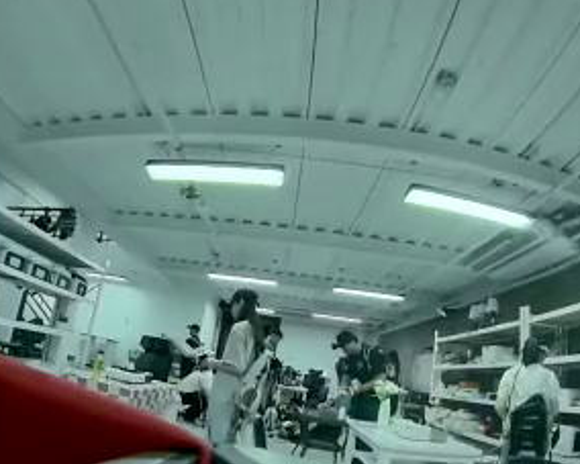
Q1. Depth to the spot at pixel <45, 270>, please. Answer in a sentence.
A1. That's 243 cm.

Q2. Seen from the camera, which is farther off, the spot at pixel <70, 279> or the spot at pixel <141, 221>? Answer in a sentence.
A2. It's the spot at pixel <141, 221>.

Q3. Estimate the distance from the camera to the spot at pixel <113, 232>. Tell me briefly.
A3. Roughly 436 cm from the viewpoint.

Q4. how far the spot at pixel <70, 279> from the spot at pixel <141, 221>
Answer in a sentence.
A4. It's about 154 cm.

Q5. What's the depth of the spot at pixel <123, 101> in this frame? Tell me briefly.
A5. Approximately 229 cm.

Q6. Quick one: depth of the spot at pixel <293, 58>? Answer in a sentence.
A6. The depth is 203 cm.

